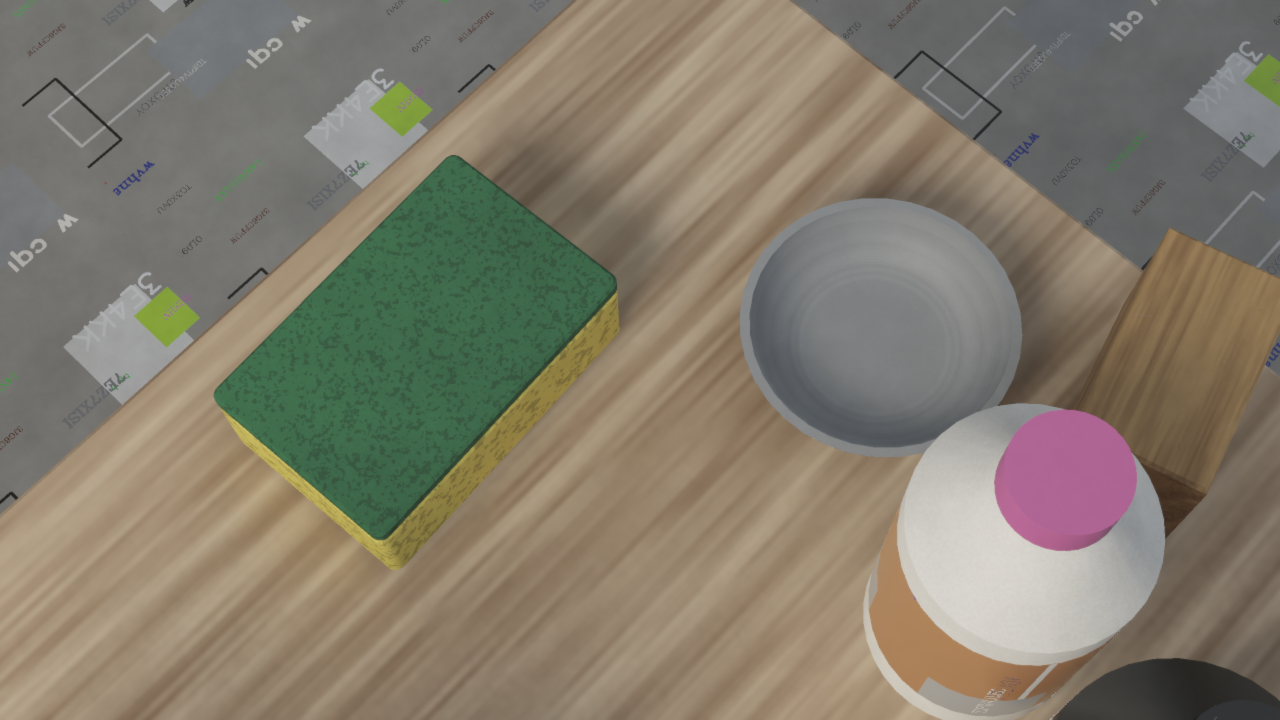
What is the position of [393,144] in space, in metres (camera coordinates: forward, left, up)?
(1.477, 0.205, 0.179)

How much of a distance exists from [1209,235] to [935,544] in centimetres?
108.9

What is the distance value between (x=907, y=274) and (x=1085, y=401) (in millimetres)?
91

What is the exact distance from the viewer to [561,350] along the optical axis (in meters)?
0.526

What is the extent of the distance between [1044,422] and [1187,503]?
0.110 m

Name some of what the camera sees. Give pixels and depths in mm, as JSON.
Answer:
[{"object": "bottle", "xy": [1011, 561], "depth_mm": 417}, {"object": "sponge", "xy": [422, 359], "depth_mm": 521}]

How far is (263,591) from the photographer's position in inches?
21.07

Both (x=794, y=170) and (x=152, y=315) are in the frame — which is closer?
(x=794, y=170)

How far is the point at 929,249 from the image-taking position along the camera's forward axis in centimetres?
56.3

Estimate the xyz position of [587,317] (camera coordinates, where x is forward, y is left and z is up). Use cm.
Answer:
(52.7, 1.6, 1.3)

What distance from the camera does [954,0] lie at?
1.524 metres

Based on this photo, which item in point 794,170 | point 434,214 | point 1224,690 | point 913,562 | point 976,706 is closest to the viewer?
point 1224,690

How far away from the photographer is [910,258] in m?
0.566

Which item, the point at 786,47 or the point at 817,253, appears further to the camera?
the point at 786,47

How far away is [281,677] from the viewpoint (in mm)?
525

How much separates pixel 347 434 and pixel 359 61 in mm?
1043

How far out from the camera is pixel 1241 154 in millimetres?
1465

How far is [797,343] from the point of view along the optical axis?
55.9cm
